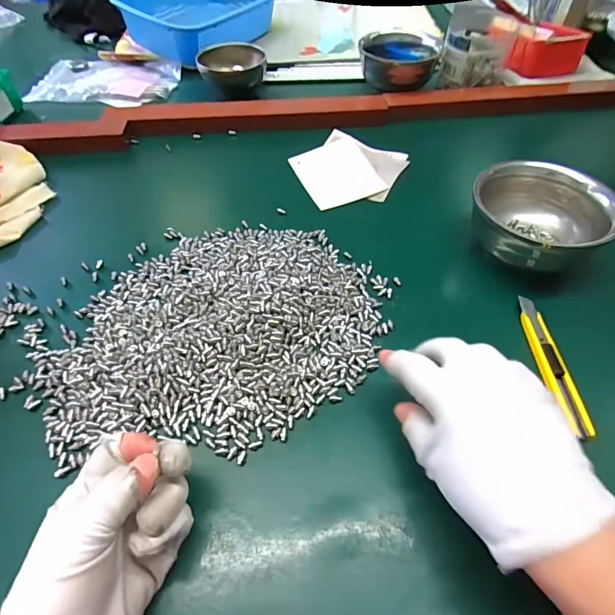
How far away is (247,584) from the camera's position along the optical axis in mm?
238

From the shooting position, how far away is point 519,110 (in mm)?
613

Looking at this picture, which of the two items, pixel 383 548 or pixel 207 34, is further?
pixel 207 34

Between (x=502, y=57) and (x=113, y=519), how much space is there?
739mm

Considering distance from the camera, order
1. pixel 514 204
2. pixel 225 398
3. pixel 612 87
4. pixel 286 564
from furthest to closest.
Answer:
pixel 612 87
pixel 514 204
pixel 225 398
pixel 286 564

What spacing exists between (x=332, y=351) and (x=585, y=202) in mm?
274

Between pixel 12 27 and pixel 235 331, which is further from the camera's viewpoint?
pixel 12 27

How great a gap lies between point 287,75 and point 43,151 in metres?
0.399

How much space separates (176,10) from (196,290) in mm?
701

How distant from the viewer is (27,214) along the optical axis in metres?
0.456

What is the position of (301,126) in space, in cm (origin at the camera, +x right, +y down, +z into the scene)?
(-0.8, -26.2, 58.1)

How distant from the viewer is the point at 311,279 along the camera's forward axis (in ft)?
1.233

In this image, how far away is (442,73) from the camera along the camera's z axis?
25.23 inches

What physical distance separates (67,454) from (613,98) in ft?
2.638

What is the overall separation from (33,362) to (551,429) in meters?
0.379

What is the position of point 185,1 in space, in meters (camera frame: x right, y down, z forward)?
(-0.242, -0.604, 0.793)

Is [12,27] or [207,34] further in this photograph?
[12,27]

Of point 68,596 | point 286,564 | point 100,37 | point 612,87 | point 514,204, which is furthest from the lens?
point 100,37

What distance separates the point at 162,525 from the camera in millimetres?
213

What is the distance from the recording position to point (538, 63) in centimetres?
60.7

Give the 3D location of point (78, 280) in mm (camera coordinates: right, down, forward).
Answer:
(-227, -27, 398)

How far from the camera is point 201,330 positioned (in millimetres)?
341

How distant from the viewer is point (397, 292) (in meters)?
0.384
